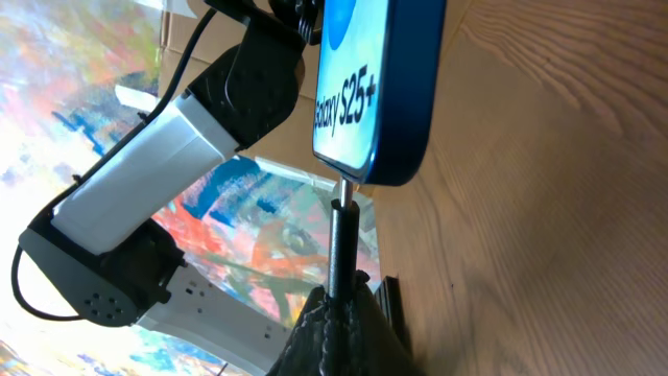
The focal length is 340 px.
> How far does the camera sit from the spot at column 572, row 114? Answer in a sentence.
The spot at column 572, row 114 has a depth from the camera of 33.5 centimeters.
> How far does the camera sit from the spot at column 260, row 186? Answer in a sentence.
The spot at column 260, row 186 has a depth from the camera of 98.5 centimeters.
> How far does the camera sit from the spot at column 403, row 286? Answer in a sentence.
The spot at column 403, row 286 has a depth from the camera of 58.7 centimeters.
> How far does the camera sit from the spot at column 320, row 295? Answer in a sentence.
The spot at column 320, row 295 has a depth from the camera of 8.5 centimeters.
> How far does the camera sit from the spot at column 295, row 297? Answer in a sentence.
The spot at column 295, row 297 has a depth from the camera of 124.8 centimeters.
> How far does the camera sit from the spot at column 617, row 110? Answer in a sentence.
The spot at column 617, row 110 has a depth from the camera of 28.9 centimeters.
